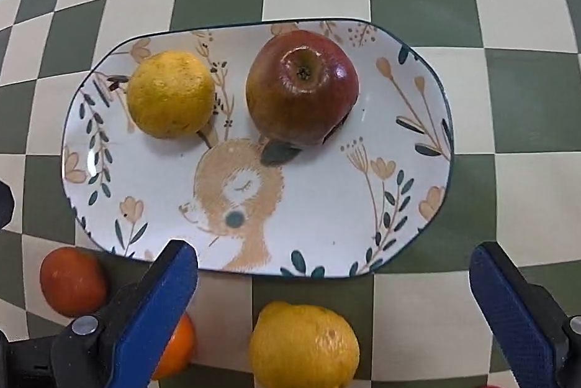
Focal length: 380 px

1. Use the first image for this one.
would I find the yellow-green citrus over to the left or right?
left
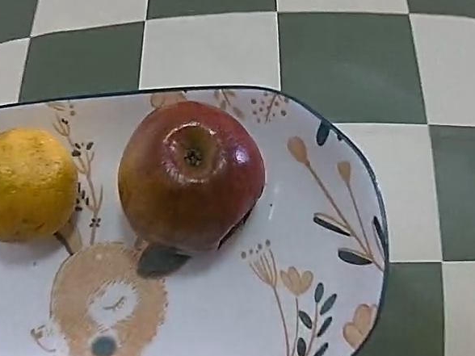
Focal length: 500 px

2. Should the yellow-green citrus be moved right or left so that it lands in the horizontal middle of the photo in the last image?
right
